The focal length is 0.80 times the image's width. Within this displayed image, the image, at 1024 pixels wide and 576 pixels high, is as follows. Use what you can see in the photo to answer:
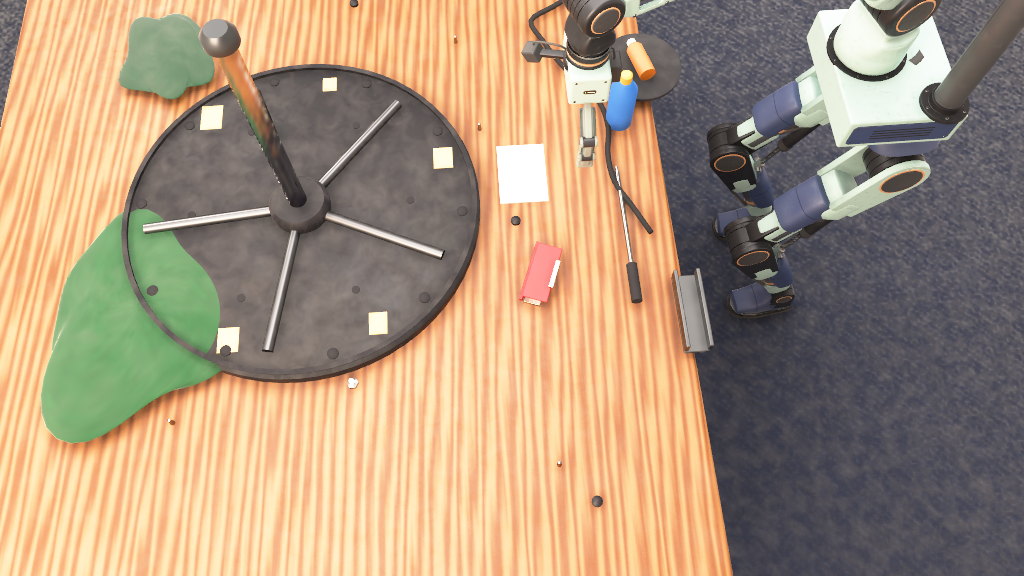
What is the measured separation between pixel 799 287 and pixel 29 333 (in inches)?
77.35

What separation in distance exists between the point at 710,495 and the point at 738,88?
1.672 meters

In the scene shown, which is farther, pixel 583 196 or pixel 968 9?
pixel 968 9

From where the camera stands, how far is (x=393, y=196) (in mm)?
1678

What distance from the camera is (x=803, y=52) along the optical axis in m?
2.780

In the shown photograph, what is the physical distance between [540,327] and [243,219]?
2.074 feet

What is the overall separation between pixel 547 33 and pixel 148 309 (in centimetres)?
103.8

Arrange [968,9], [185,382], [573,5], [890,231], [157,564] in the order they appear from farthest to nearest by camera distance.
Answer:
1. [968,9]
2. [890,231]
3. [185,382]
4. [157,564]
5. [573,5]

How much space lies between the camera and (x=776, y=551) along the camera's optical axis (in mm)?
2128

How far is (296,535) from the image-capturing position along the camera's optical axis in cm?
143.6

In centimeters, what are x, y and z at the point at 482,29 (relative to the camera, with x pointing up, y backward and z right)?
(59.0, -188.7, -6.7)

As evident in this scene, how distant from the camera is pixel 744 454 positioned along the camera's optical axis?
2.230 m

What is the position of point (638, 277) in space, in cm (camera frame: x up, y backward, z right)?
(2.0, -161.2, 24.7)

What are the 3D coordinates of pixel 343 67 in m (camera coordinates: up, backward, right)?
(0.481, -1.801, -0.367)

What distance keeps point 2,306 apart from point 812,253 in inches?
82.13

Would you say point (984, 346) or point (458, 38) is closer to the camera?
point (458, 38)

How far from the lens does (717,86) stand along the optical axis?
8.941ft

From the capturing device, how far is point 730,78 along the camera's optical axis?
2.738 meters

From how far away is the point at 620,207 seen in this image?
1687mm

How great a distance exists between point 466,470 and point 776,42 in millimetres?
2008

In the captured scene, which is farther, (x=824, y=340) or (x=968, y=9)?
(x=968, y=9)

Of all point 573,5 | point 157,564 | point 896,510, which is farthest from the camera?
point 896,510

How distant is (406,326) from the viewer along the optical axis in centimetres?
155.4
